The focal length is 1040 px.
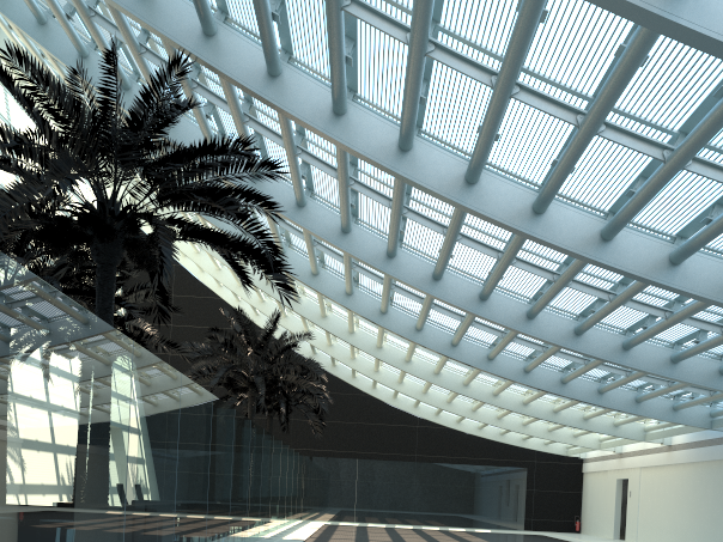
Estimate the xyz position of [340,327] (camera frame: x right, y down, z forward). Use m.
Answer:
(-0.64, 1.70, 32.10)

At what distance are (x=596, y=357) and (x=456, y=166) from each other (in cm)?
708

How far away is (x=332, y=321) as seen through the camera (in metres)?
32.1

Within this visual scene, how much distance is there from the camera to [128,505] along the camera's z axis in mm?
10562

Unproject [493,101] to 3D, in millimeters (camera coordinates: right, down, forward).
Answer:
(1372, -1703, 11361)

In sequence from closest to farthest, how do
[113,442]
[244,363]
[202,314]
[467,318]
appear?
1. [113,442]
2. [467,318]
3. [244,363]
4. [202,314]

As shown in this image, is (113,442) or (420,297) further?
(420,297)

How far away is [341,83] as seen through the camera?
521 inches

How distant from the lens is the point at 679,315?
53.5 ft

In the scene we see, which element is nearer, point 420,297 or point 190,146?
point 190,146

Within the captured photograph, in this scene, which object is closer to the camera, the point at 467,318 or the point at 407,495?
the point at 467,318

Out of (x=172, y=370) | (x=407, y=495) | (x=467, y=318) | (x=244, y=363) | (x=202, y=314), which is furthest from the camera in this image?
(x=202, y=314)

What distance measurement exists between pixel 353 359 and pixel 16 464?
1220 inches

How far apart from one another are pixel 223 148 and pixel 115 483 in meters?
6.37

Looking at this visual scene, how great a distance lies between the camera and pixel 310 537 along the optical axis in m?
27.6

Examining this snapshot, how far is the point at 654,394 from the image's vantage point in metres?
24.0

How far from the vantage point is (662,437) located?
29.6 metres

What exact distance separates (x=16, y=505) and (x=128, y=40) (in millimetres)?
11307

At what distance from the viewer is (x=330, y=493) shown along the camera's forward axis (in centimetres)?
4219

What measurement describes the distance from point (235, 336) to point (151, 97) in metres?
18.5

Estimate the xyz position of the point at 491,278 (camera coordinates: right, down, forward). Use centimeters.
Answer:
(222, 13, 1822)

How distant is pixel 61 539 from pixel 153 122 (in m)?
7.00

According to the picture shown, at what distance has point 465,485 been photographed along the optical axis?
139ft
